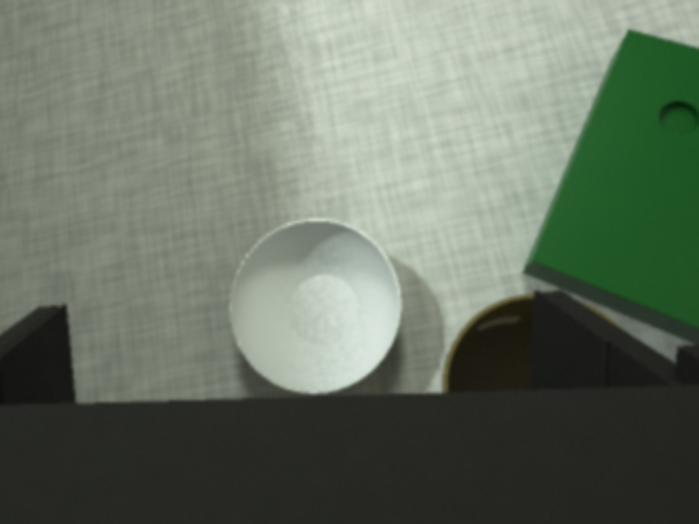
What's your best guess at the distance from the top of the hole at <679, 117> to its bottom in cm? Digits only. 0.6
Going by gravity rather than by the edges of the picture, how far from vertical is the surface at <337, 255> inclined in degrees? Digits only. 51
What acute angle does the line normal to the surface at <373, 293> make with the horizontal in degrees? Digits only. 51
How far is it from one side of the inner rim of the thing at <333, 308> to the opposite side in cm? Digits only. 9.9
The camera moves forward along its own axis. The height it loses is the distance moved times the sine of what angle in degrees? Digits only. 77
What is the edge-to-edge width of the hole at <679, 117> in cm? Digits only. 2.1
